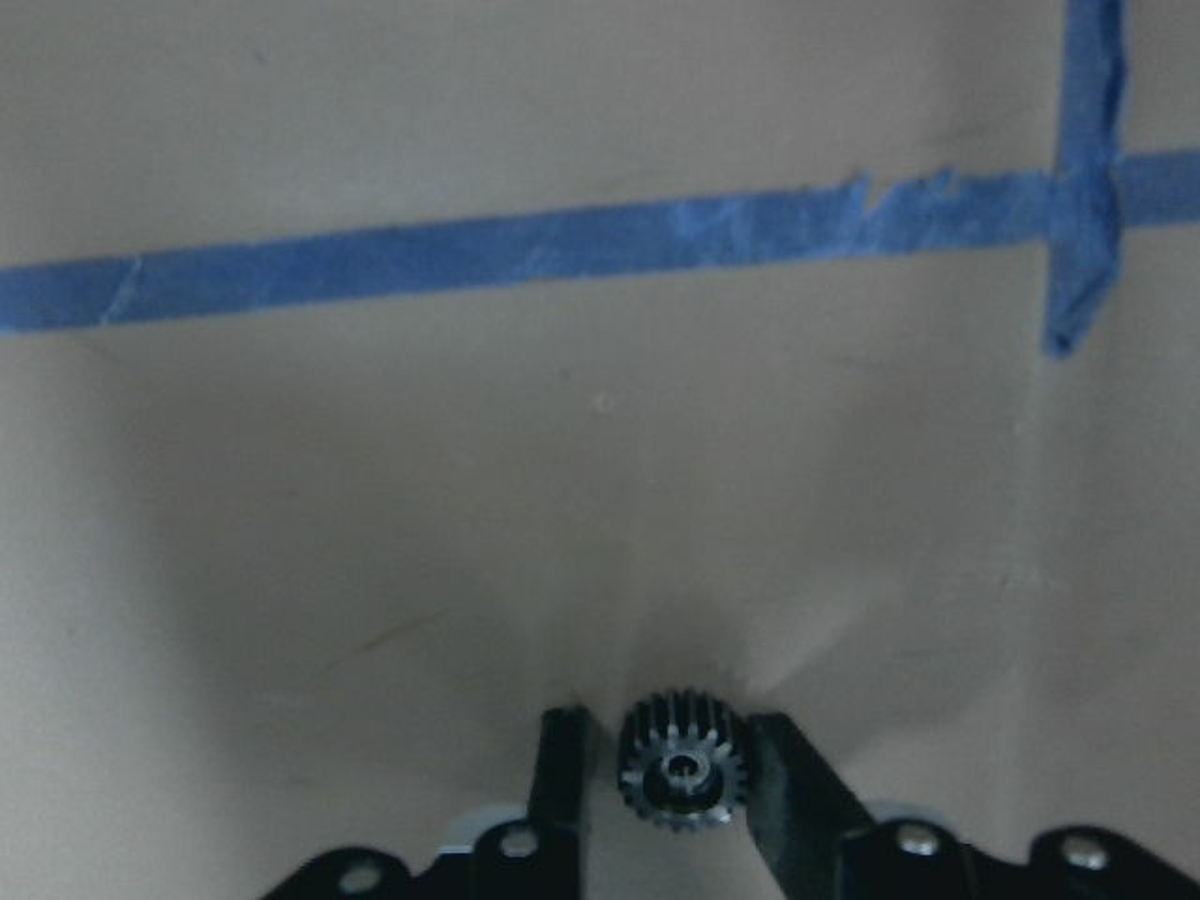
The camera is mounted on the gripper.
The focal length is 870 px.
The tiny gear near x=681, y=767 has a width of 2 centimeters.
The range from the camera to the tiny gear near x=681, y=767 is 14 centimeters.
